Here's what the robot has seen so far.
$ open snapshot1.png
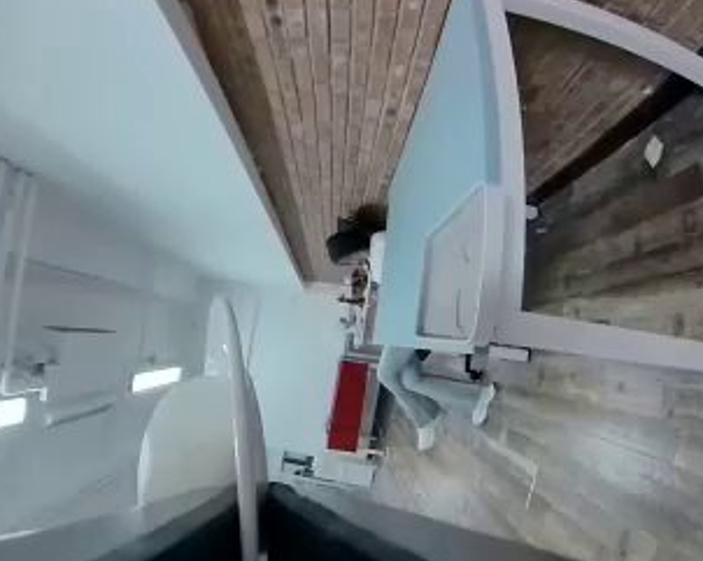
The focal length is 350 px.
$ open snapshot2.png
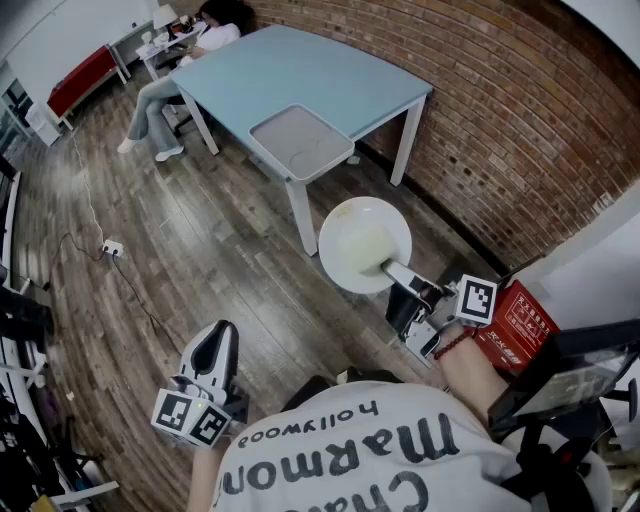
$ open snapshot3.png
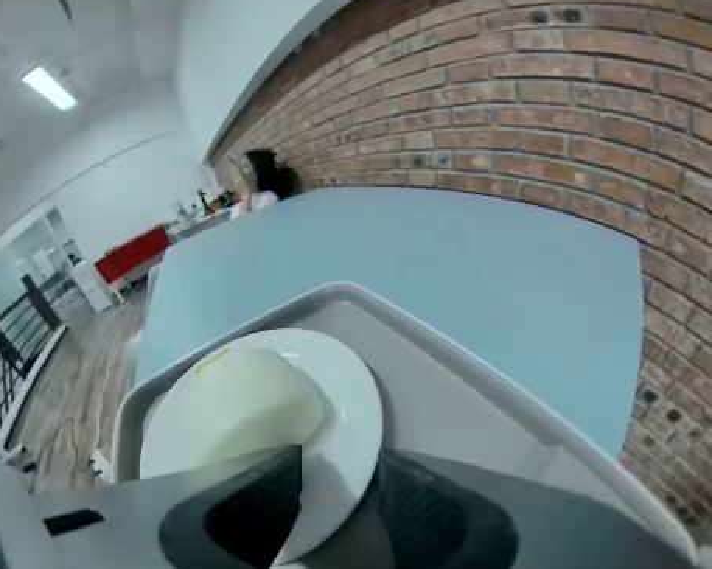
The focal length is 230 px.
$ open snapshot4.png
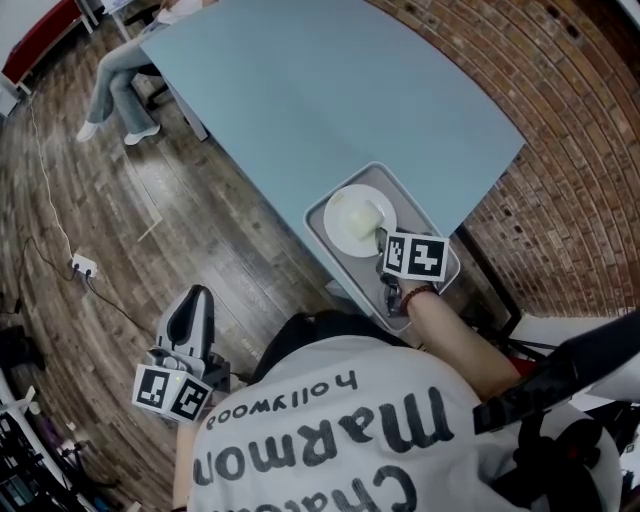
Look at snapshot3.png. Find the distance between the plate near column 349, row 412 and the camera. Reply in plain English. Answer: 12 centimetres or so.
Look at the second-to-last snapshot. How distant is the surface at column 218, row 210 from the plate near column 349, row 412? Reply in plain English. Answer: It's about 192 centimetres.
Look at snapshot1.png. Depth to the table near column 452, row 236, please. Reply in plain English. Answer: The table near column 452, row 236 sits about 65 centimetres away.
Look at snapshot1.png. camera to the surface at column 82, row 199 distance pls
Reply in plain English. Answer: 193 centimetres or so.
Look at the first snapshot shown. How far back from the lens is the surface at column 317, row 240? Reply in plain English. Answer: I'd say 305 centimetres.
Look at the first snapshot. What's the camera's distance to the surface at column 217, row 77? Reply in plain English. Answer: I'd estimate 109 centimetres.
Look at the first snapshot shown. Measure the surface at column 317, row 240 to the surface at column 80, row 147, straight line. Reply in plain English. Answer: Close to 203 centimetres.
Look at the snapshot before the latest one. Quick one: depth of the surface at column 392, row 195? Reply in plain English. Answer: 74 centimetres.
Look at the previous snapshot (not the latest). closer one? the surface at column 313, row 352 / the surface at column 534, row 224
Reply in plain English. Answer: The surface at column 313, row 352 is nearer.
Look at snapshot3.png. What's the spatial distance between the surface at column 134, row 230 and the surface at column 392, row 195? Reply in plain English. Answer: roughly 427 centimetres
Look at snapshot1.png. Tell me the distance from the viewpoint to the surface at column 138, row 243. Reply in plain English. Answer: I'd estimate 315 centimetres.
